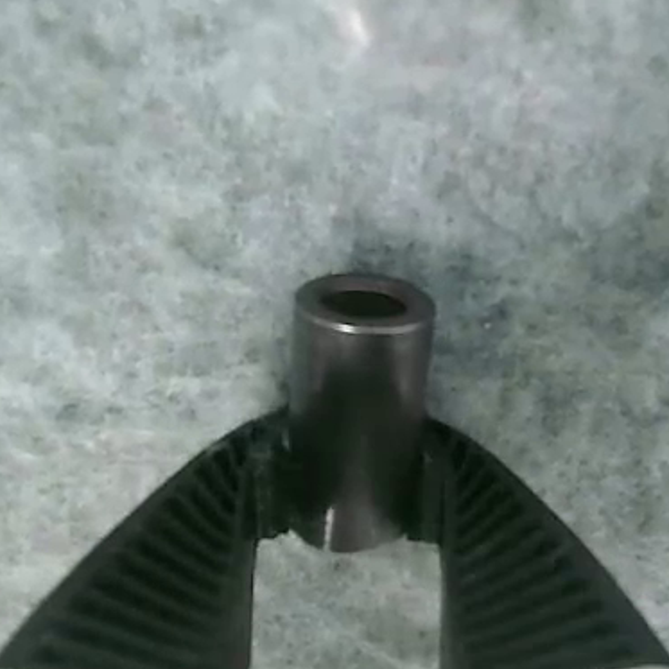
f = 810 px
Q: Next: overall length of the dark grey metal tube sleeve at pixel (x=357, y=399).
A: 39 millimetres.
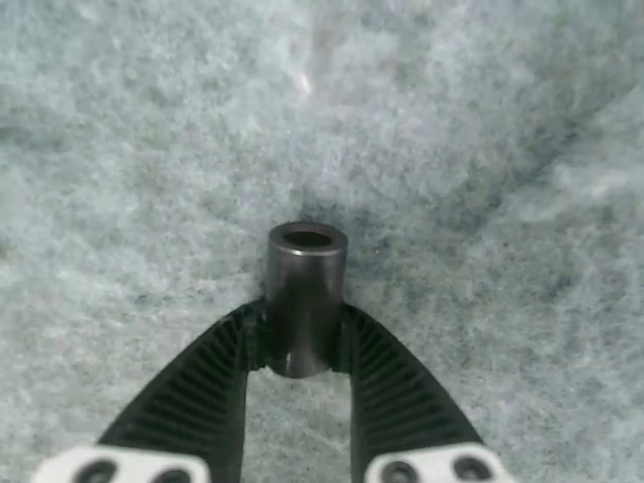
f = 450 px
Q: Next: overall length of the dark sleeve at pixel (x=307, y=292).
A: 39 millimetres.
